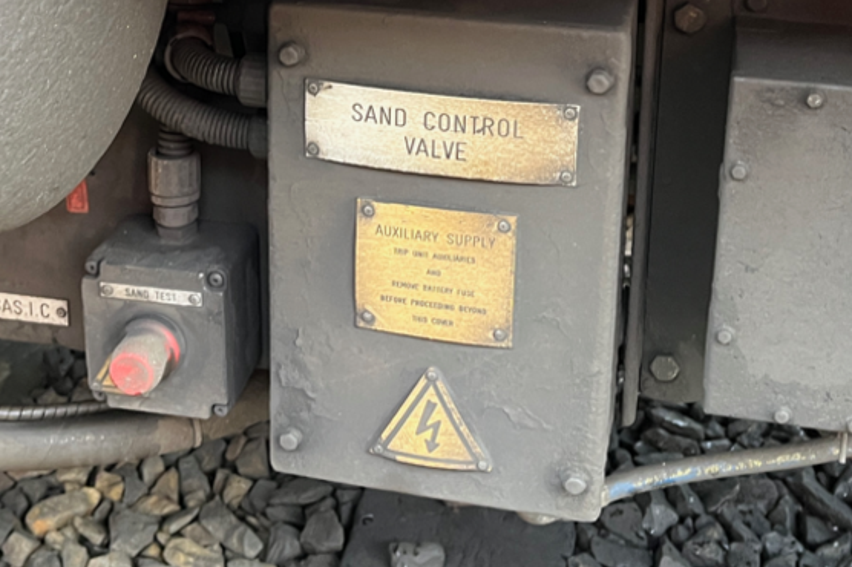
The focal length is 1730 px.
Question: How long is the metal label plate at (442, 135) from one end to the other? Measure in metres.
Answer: 0.148 m

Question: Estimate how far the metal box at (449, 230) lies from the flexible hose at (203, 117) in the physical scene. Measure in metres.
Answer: 0.195 m

